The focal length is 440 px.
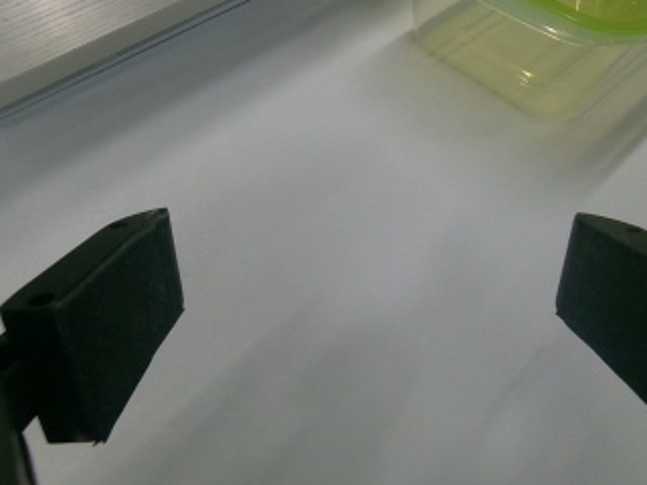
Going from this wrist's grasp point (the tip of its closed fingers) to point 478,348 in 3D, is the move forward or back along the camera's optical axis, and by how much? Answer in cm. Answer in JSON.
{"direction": "forward", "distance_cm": 2.0}

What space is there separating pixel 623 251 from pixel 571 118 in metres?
0.128

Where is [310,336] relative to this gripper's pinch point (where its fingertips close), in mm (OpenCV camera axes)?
(-18, 22, 23)

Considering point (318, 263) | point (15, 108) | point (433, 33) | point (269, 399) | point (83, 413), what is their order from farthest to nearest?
point (433, 33), point (15, 108), point (318, 263), point (269, 399), point (83, 413)

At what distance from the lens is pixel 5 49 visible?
7.30 inches

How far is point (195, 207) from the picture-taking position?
6.33 inches

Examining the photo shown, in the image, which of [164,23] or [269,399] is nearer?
[269,399]

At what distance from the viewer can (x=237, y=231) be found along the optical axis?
0.155 m

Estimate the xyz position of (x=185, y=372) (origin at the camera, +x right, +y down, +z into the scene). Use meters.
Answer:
(-0.040, 0.038, 0.129)

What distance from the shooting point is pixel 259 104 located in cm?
18.9

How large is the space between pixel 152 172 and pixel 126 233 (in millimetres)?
94

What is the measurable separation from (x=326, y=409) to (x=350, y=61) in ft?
0.506

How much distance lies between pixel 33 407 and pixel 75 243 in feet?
0.327

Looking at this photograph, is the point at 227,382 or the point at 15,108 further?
the point at 15,108

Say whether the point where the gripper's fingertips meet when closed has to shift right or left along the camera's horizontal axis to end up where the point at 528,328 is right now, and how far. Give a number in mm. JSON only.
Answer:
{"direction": "right", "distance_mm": 50}

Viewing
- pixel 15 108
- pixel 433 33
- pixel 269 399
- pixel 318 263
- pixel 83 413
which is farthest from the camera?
pixel 433 33

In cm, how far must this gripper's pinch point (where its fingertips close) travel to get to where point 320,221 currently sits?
5.0

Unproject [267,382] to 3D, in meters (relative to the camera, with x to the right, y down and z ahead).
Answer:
(-0.016, 0.041, 0.127)

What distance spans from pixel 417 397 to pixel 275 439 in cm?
4.1

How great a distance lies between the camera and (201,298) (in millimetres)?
142

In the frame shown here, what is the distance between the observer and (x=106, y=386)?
0.072 metres

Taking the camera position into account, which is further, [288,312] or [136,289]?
[288,312]

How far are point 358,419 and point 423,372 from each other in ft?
0.077

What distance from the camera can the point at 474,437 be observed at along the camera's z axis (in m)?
0.119

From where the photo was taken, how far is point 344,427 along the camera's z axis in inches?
4.75

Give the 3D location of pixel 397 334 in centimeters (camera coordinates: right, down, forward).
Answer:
(2.3, 2.8, 13.5)

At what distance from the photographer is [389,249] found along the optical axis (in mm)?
151
